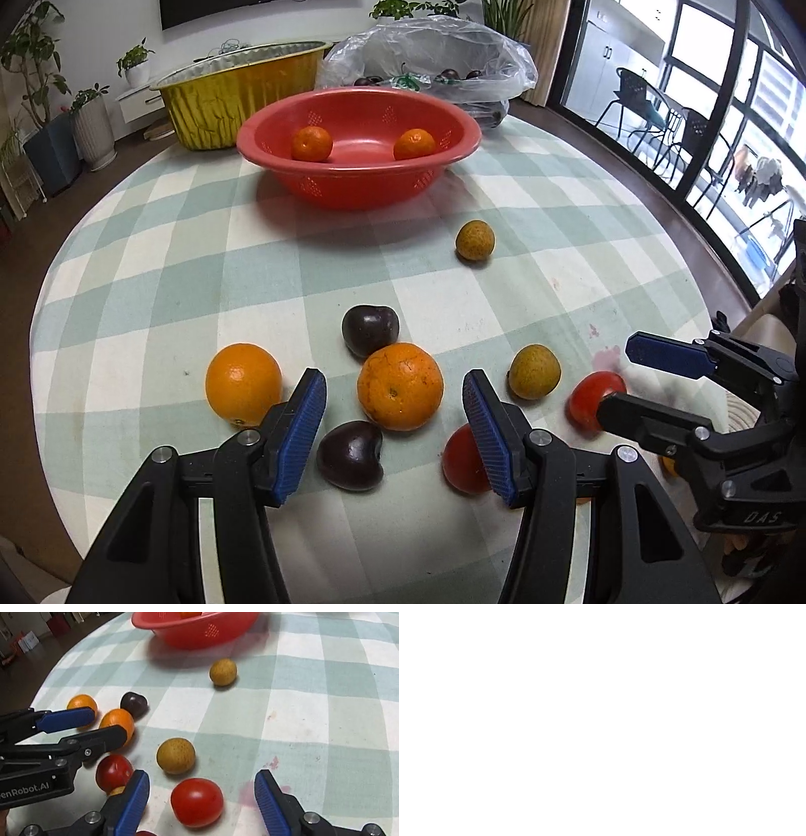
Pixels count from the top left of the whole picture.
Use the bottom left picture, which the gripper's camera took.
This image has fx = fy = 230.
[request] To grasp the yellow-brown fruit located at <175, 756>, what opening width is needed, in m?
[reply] The real width of the yellow-brown fruit located at <175, 756> is roughly 0.029 m.
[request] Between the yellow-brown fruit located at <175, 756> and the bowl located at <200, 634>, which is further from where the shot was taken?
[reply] Between the bowl located at <200, 634> and the yellow-brown fruit located at <175, 756>, the more distant from the lens is the bowl.
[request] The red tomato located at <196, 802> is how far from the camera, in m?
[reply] Seen from the camera, the red tomato located at <196, 802> lies at a depth of 0.123 m.
